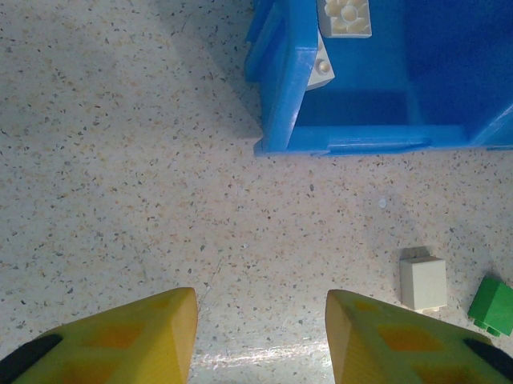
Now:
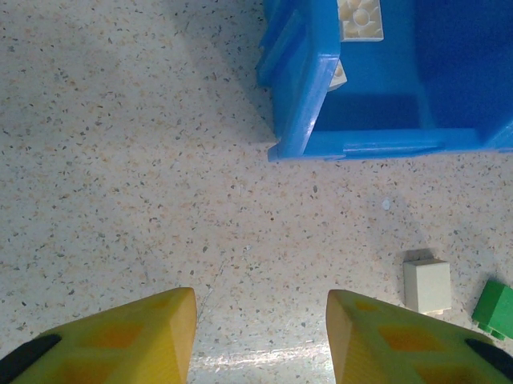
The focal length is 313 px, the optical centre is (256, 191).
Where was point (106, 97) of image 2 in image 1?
[103, 97]
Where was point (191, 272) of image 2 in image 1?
[189, 270]
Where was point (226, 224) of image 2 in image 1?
[223, 223]
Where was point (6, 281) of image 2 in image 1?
[6, 280]
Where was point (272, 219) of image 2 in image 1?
[269, 218]
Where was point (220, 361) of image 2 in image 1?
[218, 358]
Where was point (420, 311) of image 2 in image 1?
[416, 309]
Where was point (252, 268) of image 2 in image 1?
[249, 266]
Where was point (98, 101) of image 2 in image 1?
[95, 101]
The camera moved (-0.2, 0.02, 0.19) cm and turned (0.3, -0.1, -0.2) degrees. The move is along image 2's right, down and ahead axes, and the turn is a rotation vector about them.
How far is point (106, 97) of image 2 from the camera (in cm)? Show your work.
In image 1: (103, 97)
Lens distortion: small
Corrected for the turn = (103, 97) rotated by (-0.3, 0.1, 0.2) degrees = (104, 98)
Shift in x = 104 - 106 = -2 px, too small to triangulate
Depth ≈ 21.2 cm
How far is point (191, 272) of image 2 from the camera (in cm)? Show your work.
In image 1: (189, 270)
Lens distortion: small
Corrected for the turn = (189, 270) rotated by (-0.3, 0.1, 0.2) degrees = (189, 271)
Shift in x = 189 - 191 = -2 px, too small to triangulate
Depth ≈ 22.3 cm
